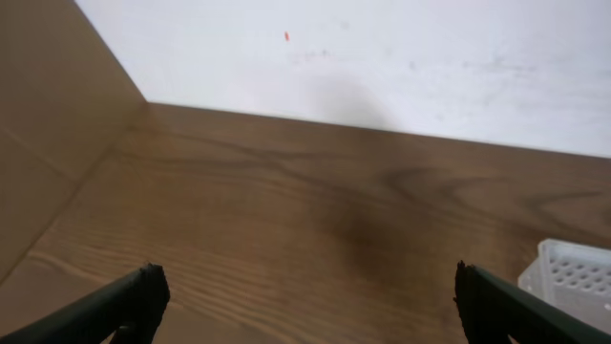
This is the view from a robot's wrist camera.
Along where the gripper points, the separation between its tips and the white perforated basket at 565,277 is 184 mm.
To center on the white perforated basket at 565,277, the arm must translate right.
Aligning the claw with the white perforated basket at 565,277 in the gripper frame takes 285 mm to the right and 181 mm down.
